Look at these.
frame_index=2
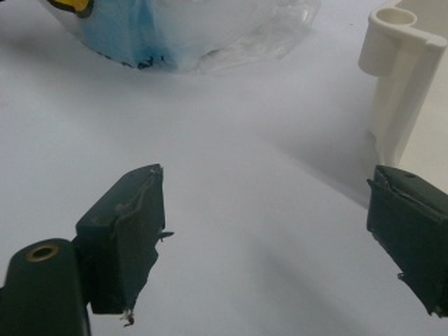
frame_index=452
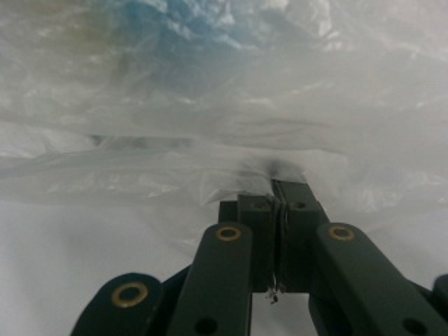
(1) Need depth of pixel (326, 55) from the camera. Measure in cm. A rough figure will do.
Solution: 14 cm
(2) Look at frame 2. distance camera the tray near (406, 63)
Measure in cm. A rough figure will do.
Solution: 12 cm
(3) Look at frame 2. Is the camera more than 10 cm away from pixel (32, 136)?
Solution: Yep
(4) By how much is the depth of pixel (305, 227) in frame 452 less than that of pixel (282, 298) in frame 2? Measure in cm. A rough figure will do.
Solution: 6 cm
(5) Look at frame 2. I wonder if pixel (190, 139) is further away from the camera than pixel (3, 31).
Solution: Nope
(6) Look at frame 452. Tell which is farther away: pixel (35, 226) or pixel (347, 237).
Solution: Pixel (35, 226)
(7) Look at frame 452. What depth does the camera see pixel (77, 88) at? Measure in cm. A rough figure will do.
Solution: 14 cm
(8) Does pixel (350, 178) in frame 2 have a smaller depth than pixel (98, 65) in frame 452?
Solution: Nope
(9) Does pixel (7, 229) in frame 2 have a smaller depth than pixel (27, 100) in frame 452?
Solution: Nope
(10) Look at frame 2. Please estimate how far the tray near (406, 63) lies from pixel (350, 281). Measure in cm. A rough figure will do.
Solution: 10 cm
